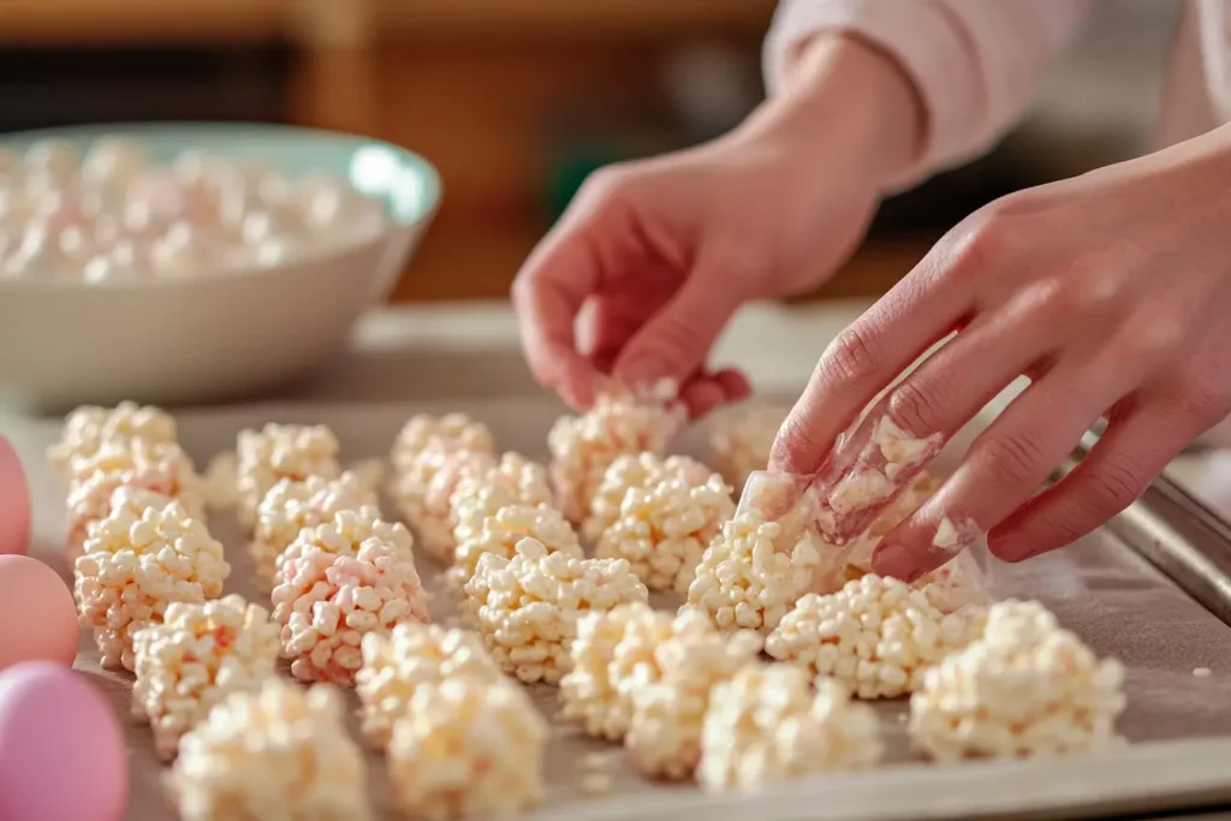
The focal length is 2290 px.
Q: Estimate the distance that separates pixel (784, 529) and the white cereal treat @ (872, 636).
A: 4.4cm
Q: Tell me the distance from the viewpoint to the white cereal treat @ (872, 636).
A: 54.1cm
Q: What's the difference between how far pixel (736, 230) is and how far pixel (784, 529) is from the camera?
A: 12.2cm
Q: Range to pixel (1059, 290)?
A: 53.3cm
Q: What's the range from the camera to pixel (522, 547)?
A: 57.4cm
